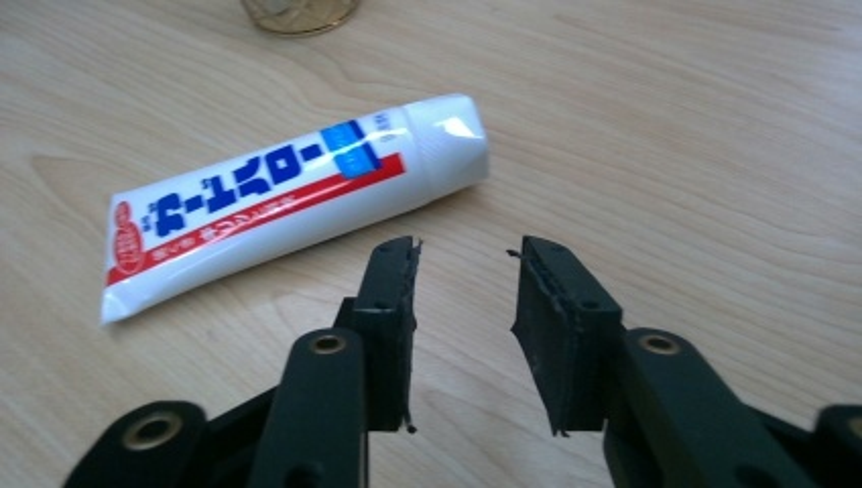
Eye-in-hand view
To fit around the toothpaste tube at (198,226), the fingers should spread 3.9 centimetres.
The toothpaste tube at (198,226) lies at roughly 15.9 centimetres from the camera.
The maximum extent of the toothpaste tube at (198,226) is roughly 14.7 centimetres.
